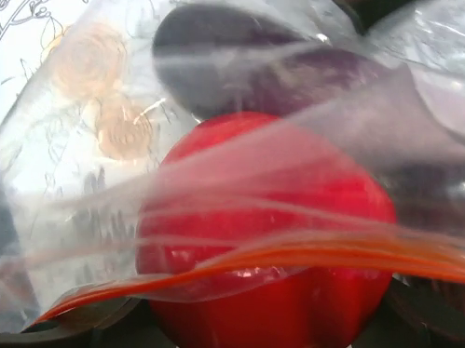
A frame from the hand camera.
Prompt: To slide the orange-red zipper strip at pixel x=345, y=255 toward the glossy red fake fruit at pixel x=262, y=320, which way should I push it, left or right, from the camera's view?
A: right B: left
Response: B

Prompt: If a pointer landed on the orange-red zipper strip at pixel x=345, y=255 when it was meant for the glossy red fake fruit at pixel x=262, y=320, which direction would correct it, left or right?
A: right B: left
Response: B

